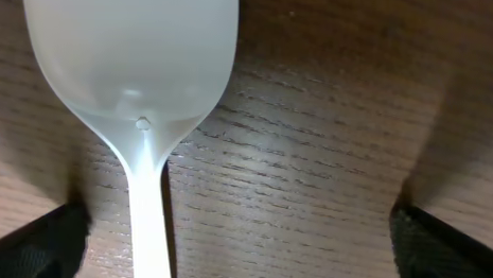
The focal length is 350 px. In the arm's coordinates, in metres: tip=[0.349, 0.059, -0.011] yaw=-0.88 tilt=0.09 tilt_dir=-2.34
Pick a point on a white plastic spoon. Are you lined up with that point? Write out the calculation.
White plastic spoon: pixel (128, 16)
Spot straight below the gripper: (231, 220)
Offset right in the image ~ -0.018 m
Offset up in the image ~ 0.059 m
Image right, in the arm's axes = (cos(yaw), sin(yaw)) = (cos(-0.88), sin(-0.88)) = (0.637, -0.771)
Image up, in the arm's axes = (-sin(yaw), cos(yaw)) = (0.771, 0.637)
Move = offset right * image right + offset up * image up = -0.018 * (0.637, -0.771) + 0.059 * (0.771, 0.637) = (0.034, 0.051) m
New position = tip + move = (0.349, 0.059) + (0.034, 0.051) = (0.383, 0.110) m
Length of the move = sqrt(0.034**2 + 0.051**2) = 0.061 m
Lined up (within 0.02 m)? 0.061 >= 0.02, so no
